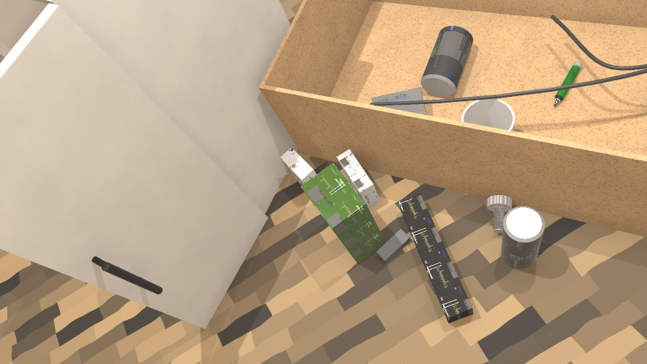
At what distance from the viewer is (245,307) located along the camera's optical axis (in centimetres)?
89.8

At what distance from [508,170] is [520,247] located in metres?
0.114

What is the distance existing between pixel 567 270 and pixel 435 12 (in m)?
0.580

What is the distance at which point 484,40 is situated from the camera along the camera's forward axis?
999 millimetres

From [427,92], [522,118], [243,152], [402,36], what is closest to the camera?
[243,152]

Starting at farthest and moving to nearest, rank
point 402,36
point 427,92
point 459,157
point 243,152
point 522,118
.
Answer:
point 402,36
point 427,92
point 522,118
point 243,152
point 459,157

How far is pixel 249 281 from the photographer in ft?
3.010

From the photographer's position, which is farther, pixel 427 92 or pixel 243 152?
pixel 427 92

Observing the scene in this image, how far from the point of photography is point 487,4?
1.009 metres

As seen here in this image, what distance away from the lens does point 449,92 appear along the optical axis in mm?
940

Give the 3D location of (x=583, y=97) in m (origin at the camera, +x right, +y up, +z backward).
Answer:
(0.452, 0.146, -0.890)

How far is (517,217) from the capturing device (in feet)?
2.293

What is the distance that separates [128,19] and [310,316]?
53.4cm

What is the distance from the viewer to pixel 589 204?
74.3 centimetres

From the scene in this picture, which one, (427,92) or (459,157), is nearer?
(459,157)

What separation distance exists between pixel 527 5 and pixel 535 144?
0.440m

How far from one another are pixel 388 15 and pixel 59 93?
29.64 inches

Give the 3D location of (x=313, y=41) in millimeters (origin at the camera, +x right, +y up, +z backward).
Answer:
(-19, 254, -926)

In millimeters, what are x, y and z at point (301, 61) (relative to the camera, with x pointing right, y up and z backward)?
(-39, 214, -905)

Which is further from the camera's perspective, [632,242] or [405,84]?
[405,84]

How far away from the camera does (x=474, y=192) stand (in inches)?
33.80

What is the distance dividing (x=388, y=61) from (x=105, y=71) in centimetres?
62.1

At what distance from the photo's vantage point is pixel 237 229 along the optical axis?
2.895 feet
